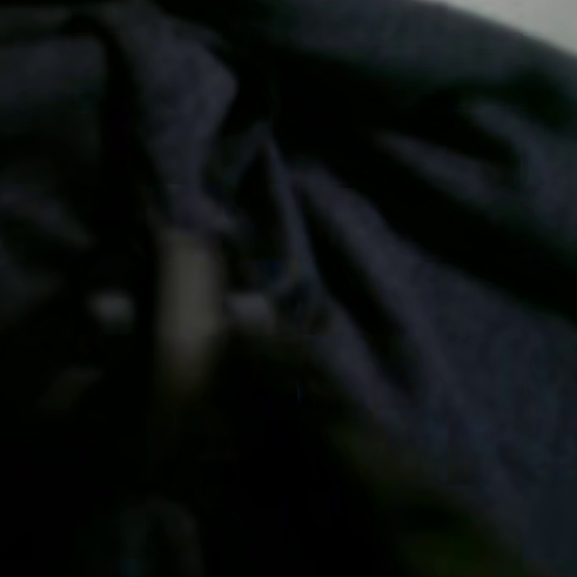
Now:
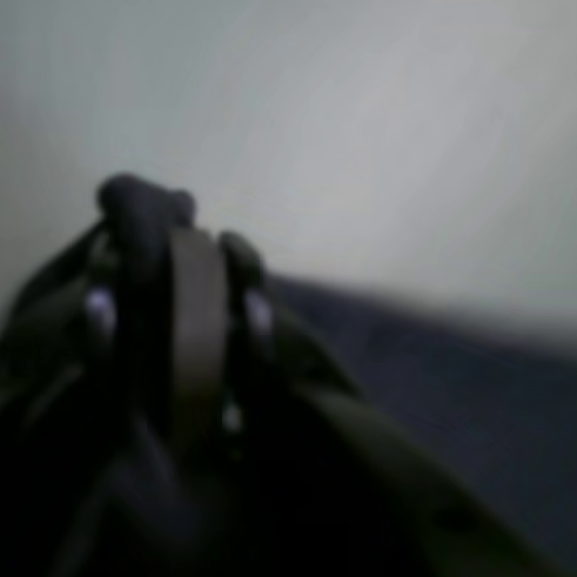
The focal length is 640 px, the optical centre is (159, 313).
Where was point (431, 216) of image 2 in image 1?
out of view
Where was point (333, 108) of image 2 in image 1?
out of view
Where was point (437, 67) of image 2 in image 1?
out of view
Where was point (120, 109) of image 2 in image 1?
out of view
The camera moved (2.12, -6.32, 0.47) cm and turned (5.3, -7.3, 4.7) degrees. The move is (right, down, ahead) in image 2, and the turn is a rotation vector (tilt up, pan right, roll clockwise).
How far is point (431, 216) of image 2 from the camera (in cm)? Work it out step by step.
Match in image 1: out of view, so can't triangulate
Depth ≈ 16.0 cm
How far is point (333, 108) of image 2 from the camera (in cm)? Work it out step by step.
Match in image 1: out of view, so can't triangulate
Depth ≈ 16.2 cm
